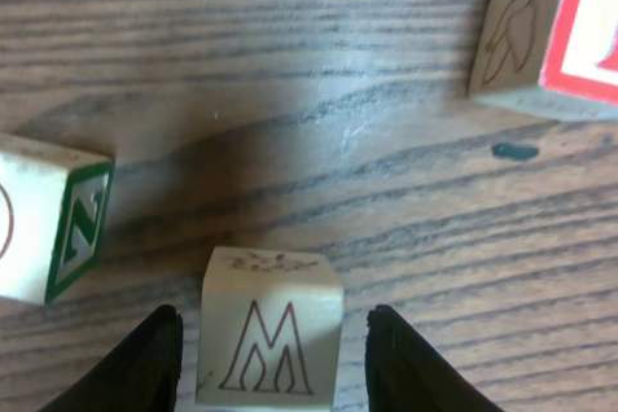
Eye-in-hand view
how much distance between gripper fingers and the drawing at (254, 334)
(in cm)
0.8 cm
